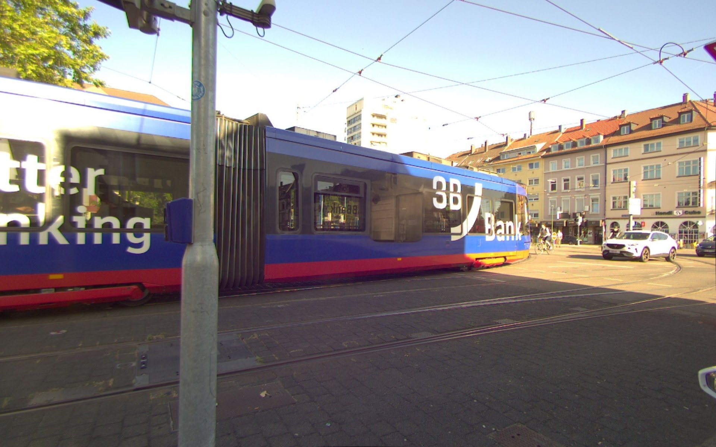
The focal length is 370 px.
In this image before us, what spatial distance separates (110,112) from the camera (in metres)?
5.69

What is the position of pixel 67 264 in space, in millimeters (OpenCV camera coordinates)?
(-4258, 533, 5331)

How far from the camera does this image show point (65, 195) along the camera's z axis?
210 inches

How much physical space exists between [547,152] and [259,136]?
65104 millimetres

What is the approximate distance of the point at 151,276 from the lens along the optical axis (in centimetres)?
597

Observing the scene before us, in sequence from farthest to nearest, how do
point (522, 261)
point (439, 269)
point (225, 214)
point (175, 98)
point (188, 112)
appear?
point (522, 261)
point (439, 269)
point (225, 214)
point (175, 98)
point (188, 112)

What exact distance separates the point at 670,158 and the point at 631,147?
16.5ft

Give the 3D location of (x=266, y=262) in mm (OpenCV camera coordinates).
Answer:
(-1855, 673, 7199)

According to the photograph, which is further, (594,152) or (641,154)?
(594,152)

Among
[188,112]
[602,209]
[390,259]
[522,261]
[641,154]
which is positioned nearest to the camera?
[188,112]

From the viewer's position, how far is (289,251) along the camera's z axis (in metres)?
7.46

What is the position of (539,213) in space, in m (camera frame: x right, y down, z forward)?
(31.05, -2.15, 63.77)

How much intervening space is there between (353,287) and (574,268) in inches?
362

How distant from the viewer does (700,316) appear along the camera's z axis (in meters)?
6.03

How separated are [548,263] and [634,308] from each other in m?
8.27

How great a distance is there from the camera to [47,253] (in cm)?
521

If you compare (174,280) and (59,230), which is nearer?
(59,230)

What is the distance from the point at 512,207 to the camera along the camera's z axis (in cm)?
1407

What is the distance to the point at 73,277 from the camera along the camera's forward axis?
5403 millimetres

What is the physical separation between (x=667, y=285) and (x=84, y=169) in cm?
1275

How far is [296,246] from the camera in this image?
297 inches

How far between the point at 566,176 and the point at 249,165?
63840 millimetres

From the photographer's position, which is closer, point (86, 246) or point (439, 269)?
point (86, 246)
